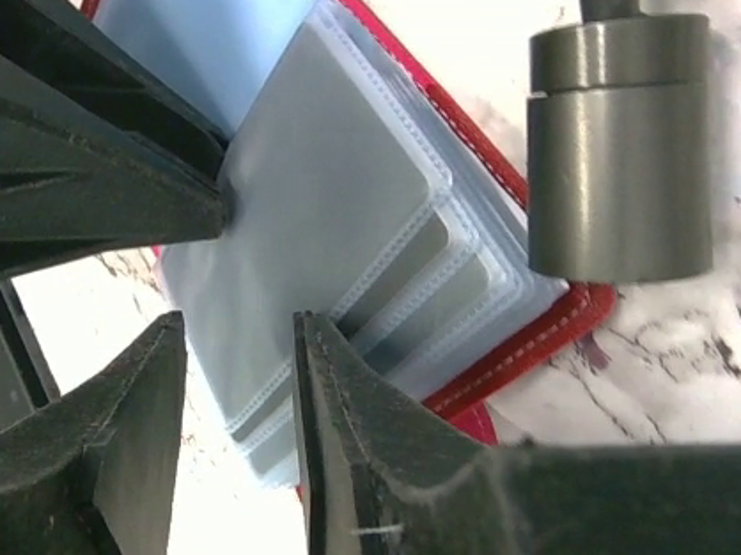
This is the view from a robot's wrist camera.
Input: Left or right: where is the red card holder at pixel x=580, y=311 relative to the jaws?
Output: right
